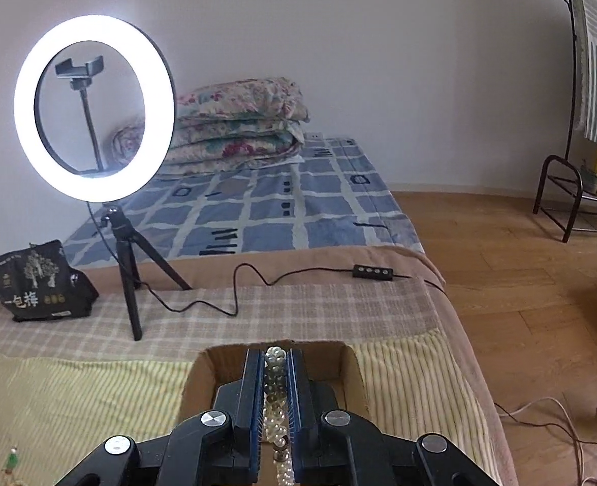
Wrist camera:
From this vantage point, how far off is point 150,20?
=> About 117 cm
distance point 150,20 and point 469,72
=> About 165 cm
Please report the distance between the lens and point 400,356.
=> About 36 cm
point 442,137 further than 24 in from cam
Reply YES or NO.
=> YES
